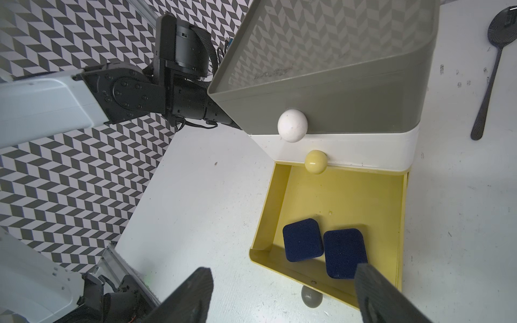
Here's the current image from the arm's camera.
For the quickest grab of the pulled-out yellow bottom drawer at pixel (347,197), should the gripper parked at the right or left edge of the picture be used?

right

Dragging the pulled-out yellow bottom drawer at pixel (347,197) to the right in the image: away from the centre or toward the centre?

away from the centre

